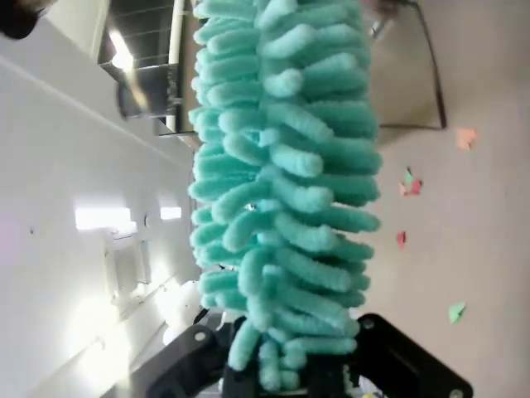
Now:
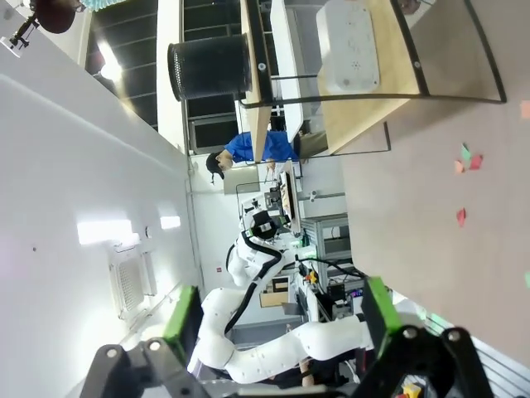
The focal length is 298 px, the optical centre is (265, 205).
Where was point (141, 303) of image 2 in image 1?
[134, 291]
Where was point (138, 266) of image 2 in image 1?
[134, 254]
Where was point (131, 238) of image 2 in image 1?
[128, 226]
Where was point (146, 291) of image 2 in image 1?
[140, 279]
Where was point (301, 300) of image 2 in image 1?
hidden
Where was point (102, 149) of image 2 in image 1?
[105, 139]
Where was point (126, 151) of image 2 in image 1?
[129, 141]
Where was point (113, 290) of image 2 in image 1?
[107, 276]
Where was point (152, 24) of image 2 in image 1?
[165, 17]
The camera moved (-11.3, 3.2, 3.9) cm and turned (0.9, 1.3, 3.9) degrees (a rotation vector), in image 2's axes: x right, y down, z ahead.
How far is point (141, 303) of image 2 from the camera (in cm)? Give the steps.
Same point in image 1: (134, 291)
Lens distortion: too large to triangulate
Estimated depth ~ 290.7 cm
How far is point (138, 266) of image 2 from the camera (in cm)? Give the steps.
Same point in image 1: (134, 254)
Lens distortion: too large to triangulate
Estimated depth ~ 302.0 cm
